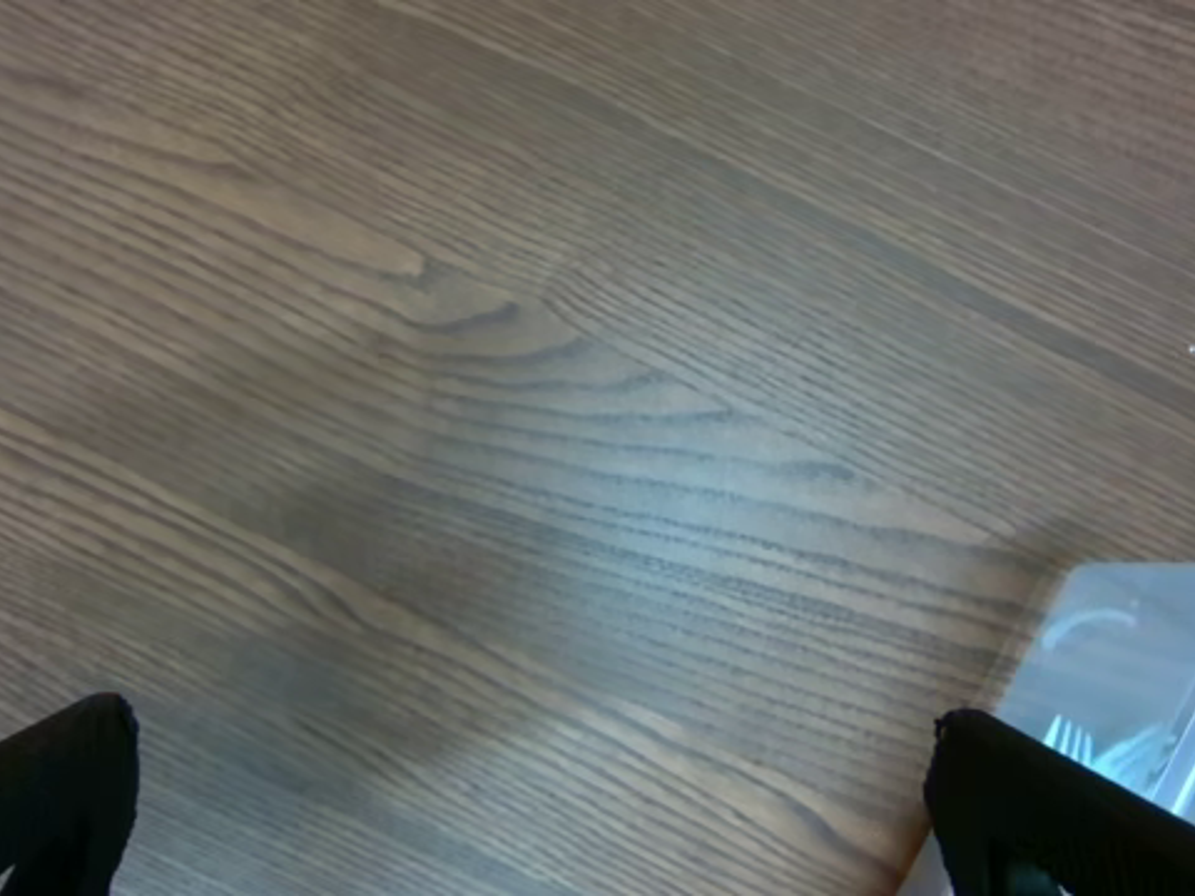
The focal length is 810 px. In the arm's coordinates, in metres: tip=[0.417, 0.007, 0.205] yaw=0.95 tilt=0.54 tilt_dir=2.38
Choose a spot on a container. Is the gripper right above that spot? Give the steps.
Container: at (1171, 685)
Spot straight below the gripper: (489, 585)
Error right in the picture ~ 0.201 m
Error up in the picture ~ -0.022 m
Picture right, in the arm's axes = (cos(yaw), sin(yaw)) = (cos(0.95), sin(0.95)) = (0.582, 0.813)
Picture up, in the arm's axes = (-sin(yaw), cos(yaw)) = (-0.813, 0.582)
Move = error right * picture right + error up * picture up = 0.201 * (0.582, 0.813) + (-0.022) * (-0.813, 0.582) = (0.135, 0.151) m
Target = tip + move = (0.417, 0.007) + (0.135, 0.151) = (0.552, 0.158) m
Length of the move = sqrt(0.135**2 + 0.151**2) = 0.203 m
Lined up (within 0.02 m)? 0.203 >= 0.02, so no
